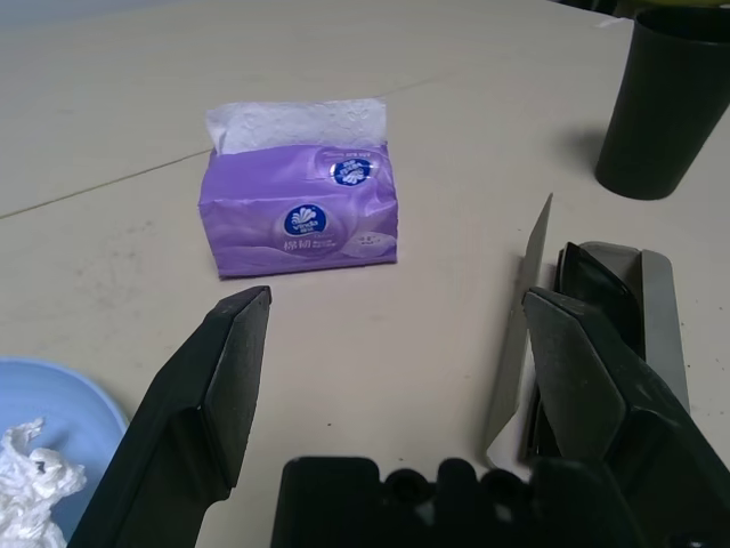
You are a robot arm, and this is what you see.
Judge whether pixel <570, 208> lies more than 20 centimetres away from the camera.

Yes.

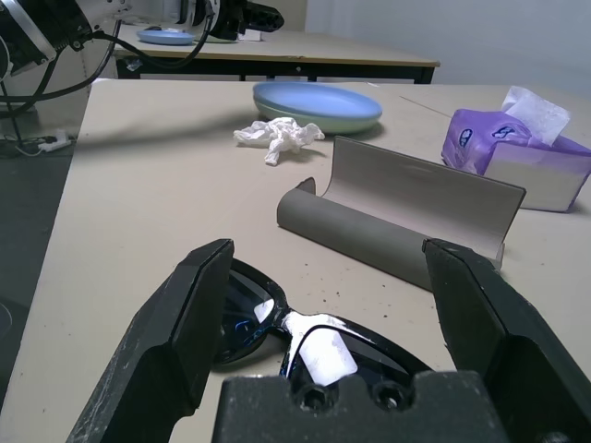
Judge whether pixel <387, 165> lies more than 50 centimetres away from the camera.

No.

